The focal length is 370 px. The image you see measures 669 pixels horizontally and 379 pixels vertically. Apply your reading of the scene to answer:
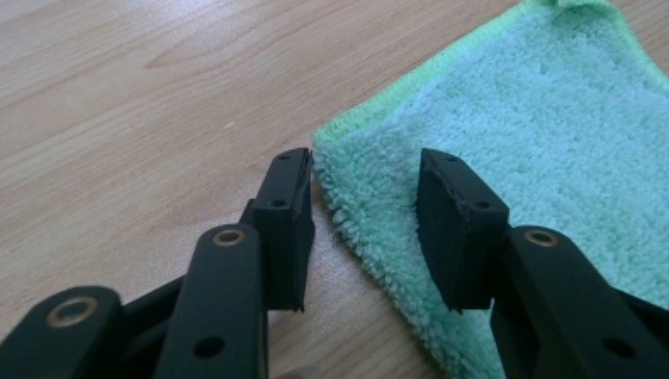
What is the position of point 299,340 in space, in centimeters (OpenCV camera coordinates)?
(-0.9, 4.0, 9.8)

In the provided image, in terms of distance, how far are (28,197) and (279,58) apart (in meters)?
0.090

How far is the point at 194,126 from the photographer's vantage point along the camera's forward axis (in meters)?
0.121

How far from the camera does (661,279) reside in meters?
0.093

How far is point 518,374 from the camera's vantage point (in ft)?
0.207

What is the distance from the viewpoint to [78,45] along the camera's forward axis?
132mm

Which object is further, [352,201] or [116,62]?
[116,62]

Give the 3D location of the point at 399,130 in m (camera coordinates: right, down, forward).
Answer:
(0.018, -0.017, 0.104)

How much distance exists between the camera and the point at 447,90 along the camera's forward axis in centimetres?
10.9

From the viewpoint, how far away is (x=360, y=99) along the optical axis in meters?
0.128

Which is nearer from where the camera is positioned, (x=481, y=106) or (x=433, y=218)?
(x=433, y=218)

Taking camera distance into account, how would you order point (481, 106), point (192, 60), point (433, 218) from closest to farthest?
point (433, 218)
point (481, 106)
point (192, 60)

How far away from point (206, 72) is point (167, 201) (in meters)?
0.049

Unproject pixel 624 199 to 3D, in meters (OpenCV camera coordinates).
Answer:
(0.081, 0.003, 0.100)

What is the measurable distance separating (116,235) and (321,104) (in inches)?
2.95

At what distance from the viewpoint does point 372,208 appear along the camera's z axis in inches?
3.86

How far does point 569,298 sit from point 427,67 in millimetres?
80

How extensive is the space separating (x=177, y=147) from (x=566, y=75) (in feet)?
0.416

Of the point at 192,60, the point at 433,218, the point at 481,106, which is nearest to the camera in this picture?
the point at 433,218

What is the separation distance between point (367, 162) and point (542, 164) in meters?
0.051

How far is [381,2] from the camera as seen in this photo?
0.146 meters

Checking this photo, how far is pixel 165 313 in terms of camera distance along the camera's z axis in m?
0.068
